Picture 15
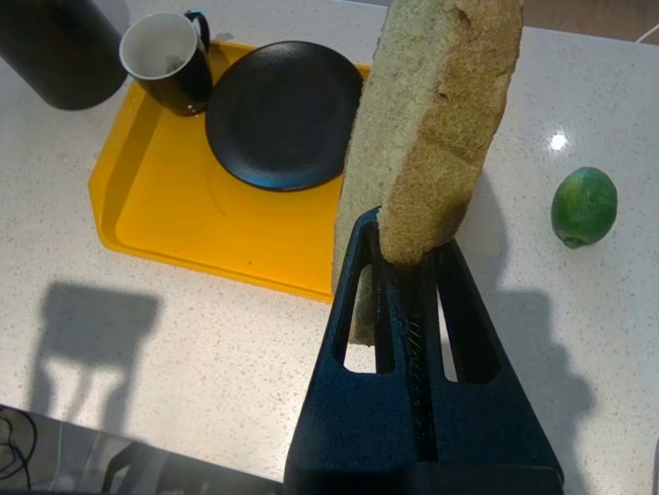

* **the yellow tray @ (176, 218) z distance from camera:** 61.1 cm
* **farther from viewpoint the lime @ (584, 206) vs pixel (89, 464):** pixel (89, 464)
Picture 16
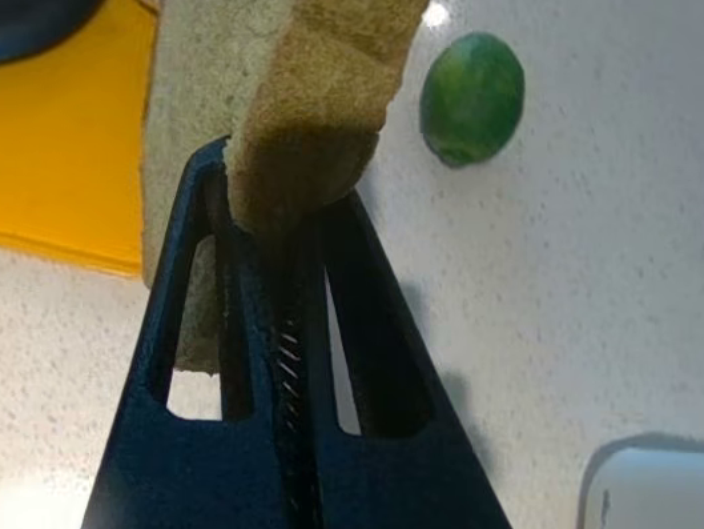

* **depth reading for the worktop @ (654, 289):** 61.7 cm
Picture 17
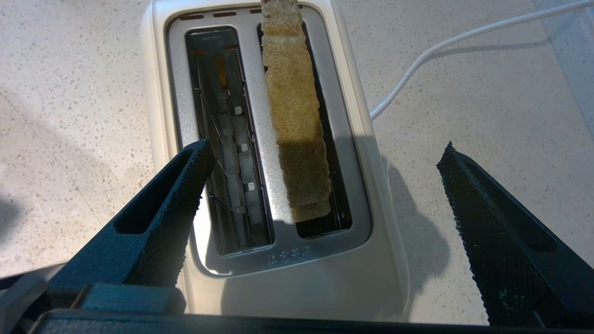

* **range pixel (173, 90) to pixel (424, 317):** 32.6 cm
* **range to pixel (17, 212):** 28.2 cm
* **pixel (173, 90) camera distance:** 16.3 cm
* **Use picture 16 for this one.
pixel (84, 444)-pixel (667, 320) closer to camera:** pixel (84, 444)
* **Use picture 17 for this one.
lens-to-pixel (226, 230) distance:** 15.5 cm
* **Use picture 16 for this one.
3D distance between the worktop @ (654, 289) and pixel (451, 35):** 21.8 cm
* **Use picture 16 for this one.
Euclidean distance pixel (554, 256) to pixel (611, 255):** 4.0 cm
